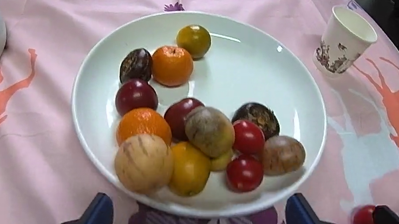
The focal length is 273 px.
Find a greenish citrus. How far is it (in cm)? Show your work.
Location: (194, 41)
Opposite edges: (181, 28), (207, 51)
Size in the image = sqrt((207 - 181)**2 + (51 - 28)**2) = 35 px
Real size ~ 4.0 cm
Depth = focal length * real size / size in the image = 273 * 4.0 / 35 = 31.2 cm
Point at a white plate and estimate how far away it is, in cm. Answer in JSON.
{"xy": [269, 55], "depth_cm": 32.3}
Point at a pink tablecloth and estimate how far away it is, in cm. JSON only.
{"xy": [30, 161], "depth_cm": 21.6}
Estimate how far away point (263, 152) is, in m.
0.22
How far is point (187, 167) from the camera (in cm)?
20.2
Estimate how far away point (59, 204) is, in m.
0.20
